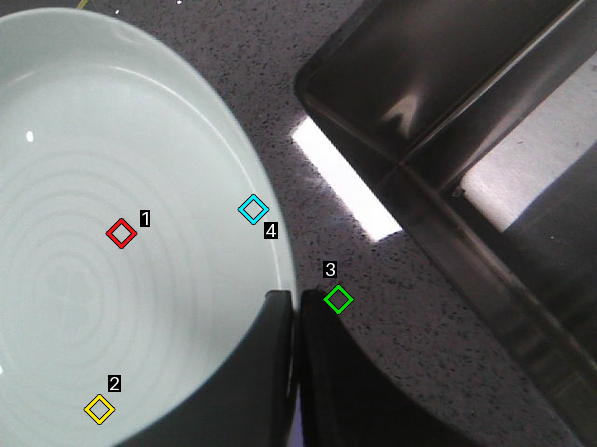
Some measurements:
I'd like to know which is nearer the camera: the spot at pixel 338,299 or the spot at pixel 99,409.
the spot at pixel 99,409
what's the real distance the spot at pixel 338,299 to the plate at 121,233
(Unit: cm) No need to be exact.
15cm
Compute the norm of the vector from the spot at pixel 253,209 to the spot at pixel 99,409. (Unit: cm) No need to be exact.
9cm
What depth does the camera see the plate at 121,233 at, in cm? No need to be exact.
16cm
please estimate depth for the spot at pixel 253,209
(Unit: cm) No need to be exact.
15cm
